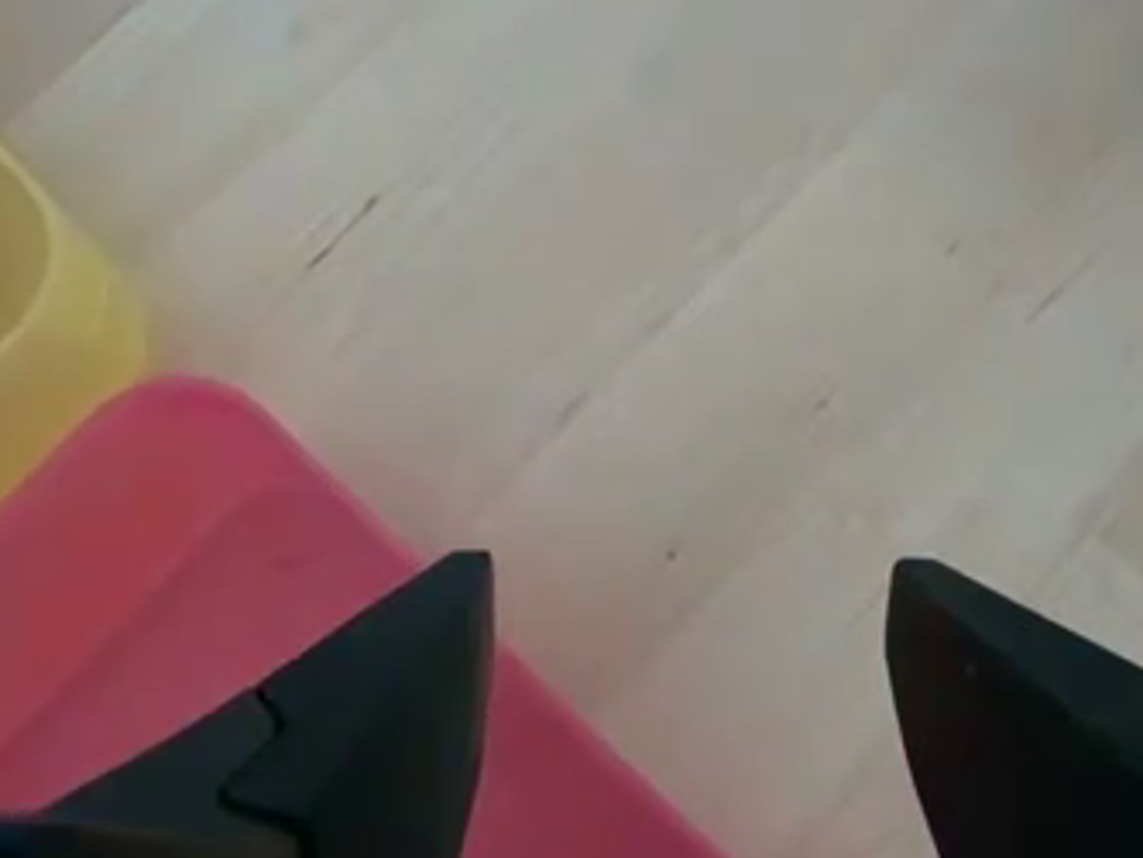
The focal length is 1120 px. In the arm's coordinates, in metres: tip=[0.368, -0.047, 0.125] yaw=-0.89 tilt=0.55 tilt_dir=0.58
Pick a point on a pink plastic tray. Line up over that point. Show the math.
Pink plastic tray: pixel (214, 554)
Going straight down, the gripper lands at: (595, 619)
Offset right in the image ≈ -0.082 m
Offset up in the image ≈ 0.013 m
Image right, in the arm's axes = (cos(yaw), sin(yaw)) = (cos(-0.89), sin(-0.89)) = (0.629, -0.777)
Image up, in the arm's axes = (-sin(yaw), cos(yaw)) = (0.777, 0.629)
Move = offset right × image right + offset up × image up = -0.082 × (0.629, -0.777) + 0.013 × (0.777, 0.629) = (-0.041, 0.072) m
New position = tip + move = (0.368, -0.047) + (-0.041, 0.072) = (0.327, 0.025) m
Distance to move = √((-0.041)² + 0.072²) = 0.083 m
Lined up before the move (within 0.02 m)? 0.083 ≥ 0.02, so no
